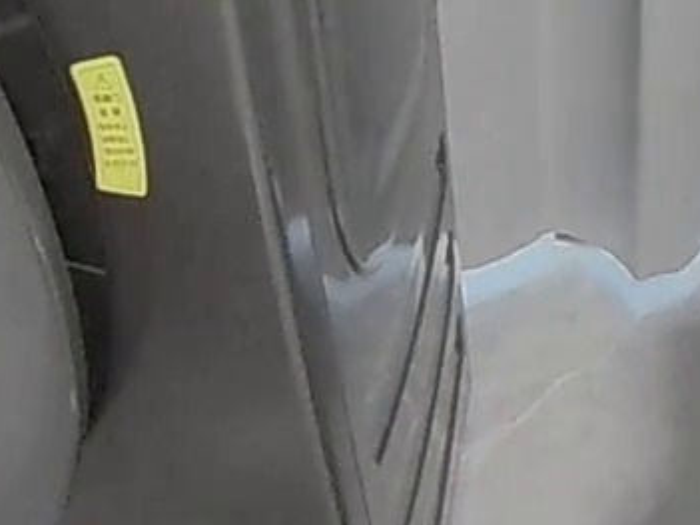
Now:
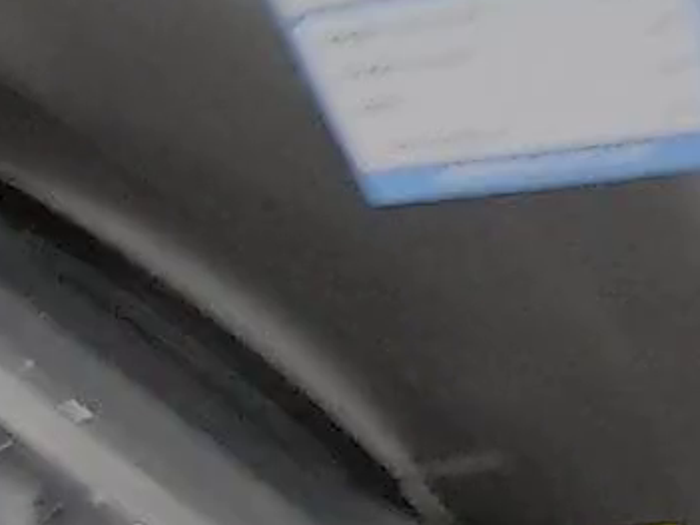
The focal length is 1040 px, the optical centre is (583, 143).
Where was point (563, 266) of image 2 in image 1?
out of view
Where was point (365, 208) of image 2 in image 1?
out of view
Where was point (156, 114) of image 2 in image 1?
out of view
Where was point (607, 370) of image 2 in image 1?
out of view
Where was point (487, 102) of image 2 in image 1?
out of view
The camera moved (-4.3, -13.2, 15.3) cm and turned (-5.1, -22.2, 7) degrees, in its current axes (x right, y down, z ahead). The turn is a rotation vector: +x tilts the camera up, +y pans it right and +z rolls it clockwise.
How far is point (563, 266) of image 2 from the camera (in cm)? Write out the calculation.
In image 1: out of view, so can't triangulate
Depth by eye ≈ 17.7 cm
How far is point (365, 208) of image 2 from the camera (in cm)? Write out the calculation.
In image 1: out of view, so can't triangulate
Depth by eye ≈ 18.1 cm
